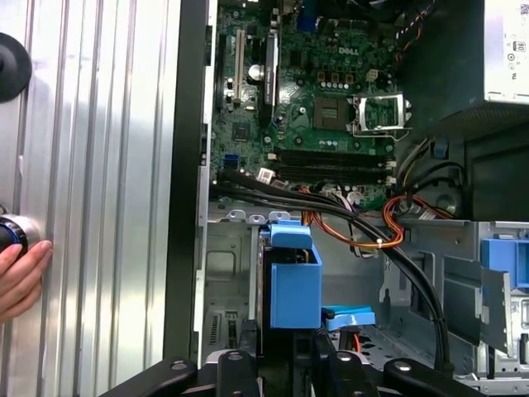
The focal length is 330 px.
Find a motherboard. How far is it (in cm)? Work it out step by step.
Position in the image: (285, 117)
Opposite edges: (299, 183), (313, 23)
Size in pixels = sqrt((313 - 299)^2 + (183 - 23)^2) = 161 px
Physical size ≈ 20.3 cm
Depth = focal length * physical size / size in pixels = 330 * 20.3 / 161 = 41.6 cm
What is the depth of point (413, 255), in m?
0.367
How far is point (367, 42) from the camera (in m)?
0.419
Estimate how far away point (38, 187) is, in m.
0.386
